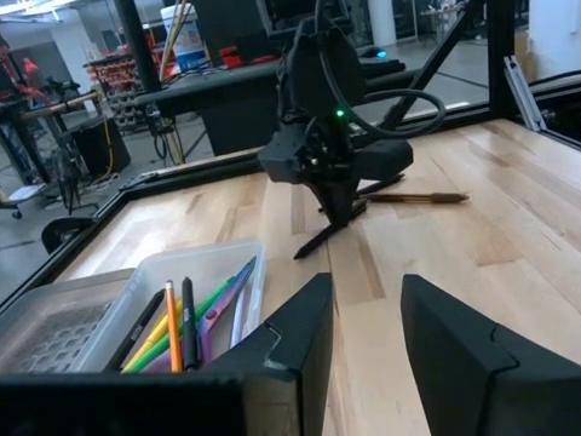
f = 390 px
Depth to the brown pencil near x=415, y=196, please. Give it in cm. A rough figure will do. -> About 50 centimetres
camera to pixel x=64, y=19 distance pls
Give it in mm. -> About 4462 millimetres
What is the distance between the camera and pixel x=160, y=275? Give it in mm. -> About 448 millimetres
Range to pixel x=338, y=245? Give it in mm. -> About 450 millimetres
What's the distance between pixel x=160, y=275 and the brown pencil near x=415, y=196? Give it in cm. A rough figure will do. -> About 32 centimetres
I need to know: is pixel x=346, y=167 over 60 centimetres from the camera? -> No
